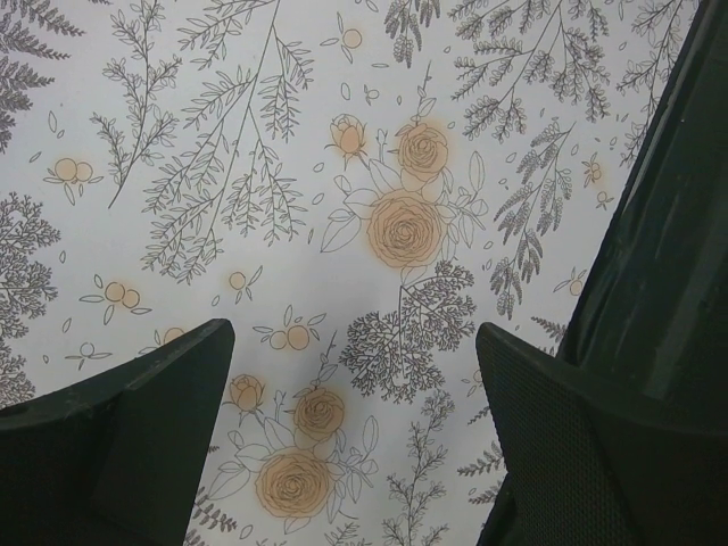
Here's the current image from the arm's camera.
If I drew a straight line from the surface at 722,370 to the surface at 529,471, how long would it be, in cm? No need to be exact. Digits only.
=> 25
The surface at 626,118 is less than 48 centimetres from camera, true? Return a boolean.
=> true
the depth at the surface at 545,48, in cm? No need to be exact. Digits only.
=> 23
Distance of the surface at 722,370 from camera < 11 centimetres? Return a boolean.
=> false
is the surface at 529,471 behind the surface at 410,231 depth-wise
Return a boolean.
=> false
